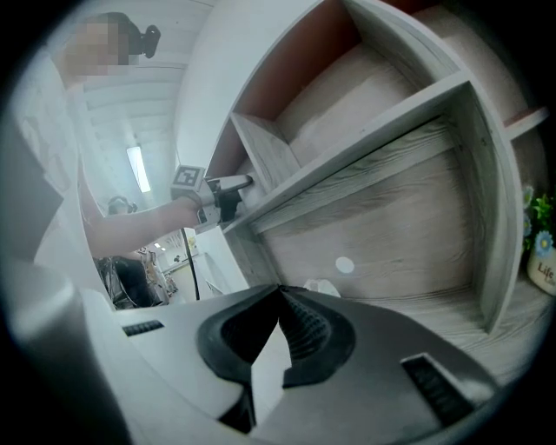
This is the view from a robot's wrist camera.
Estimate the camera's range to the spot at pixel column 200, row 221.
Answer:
258 mm
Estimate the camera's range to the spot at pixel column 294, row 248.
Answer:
418 mm
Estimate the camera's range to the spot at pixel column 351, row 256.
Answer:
293 mm
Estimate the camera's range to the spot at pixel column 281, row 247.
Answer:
460 mm
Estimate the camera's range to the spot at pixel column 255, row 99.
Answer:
220 mm
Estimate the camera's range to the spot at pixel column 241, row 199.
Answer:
339 mm
